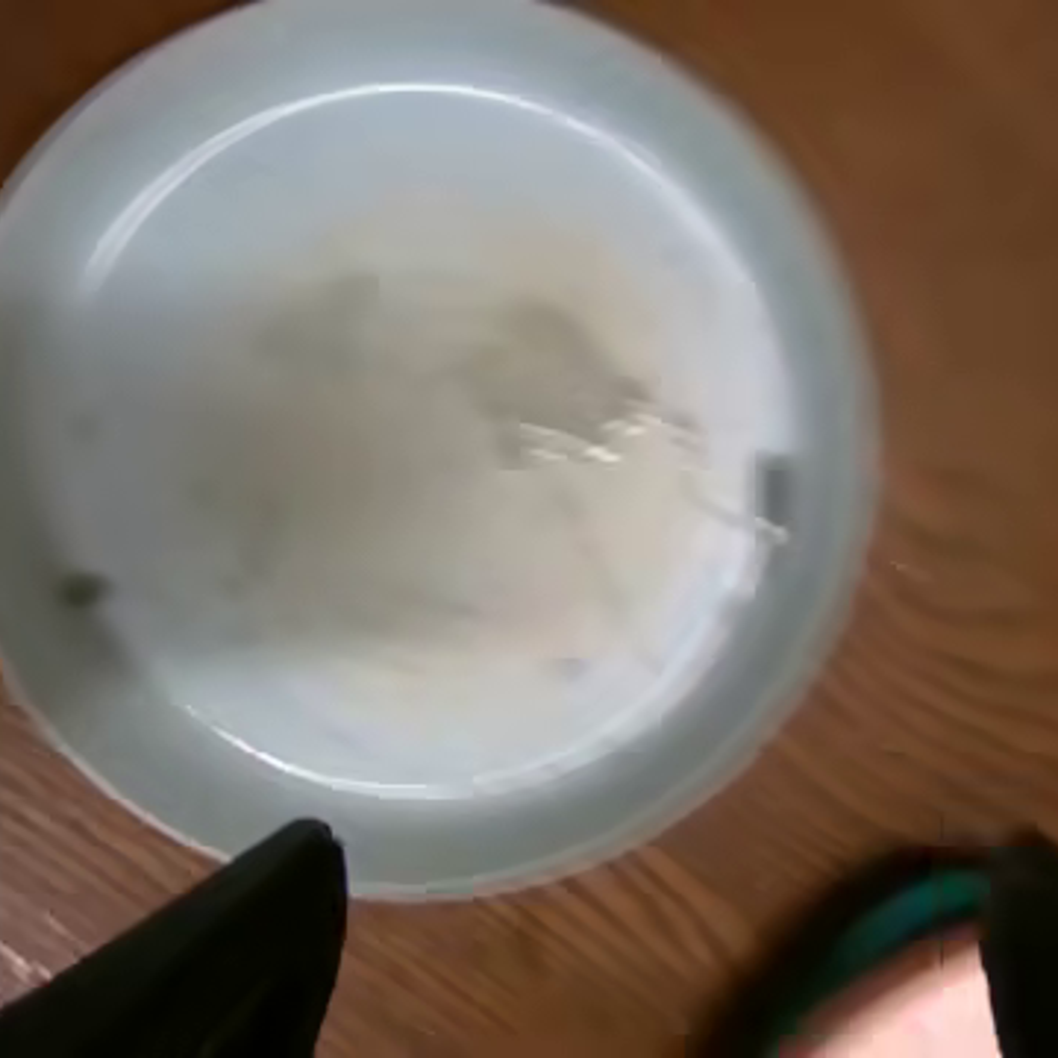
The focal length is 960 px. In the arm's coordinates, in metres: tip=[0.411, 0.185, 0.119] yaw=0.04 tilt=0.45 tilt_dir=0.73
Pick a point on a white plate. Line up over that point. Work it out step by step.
White plate: at (404, 427)
Spot straight below the gripper: (461, 585)
Error right in the image ≈ -0.011 m
Error up in the image ≈ 0.034 m
Image right, in the arm's axes = (cos(yaw), sin(yaw)) = (cos(0.04), sin(0.04)) = (0.999, 0.040)
Image up, in the arm's axes = (-sin(yaw), cos(yaw)) = (-0.040, 0.999)
Move = error right × image right + error up × image up = -0.011 × (0.999, 0.040) + 0.034 × (-0.040, 0.999) = (-0.012, 0.034) m
New position = tip + move = (0.411, 0.185) + (-0.012, 0.034) = (0.399, 0.219) m
Distance to move = √((-0.012)² + 0.034²) = 0.036 m
Lined up before the move (within 0.02 m)? 0.036 ≥ 0.02, so no
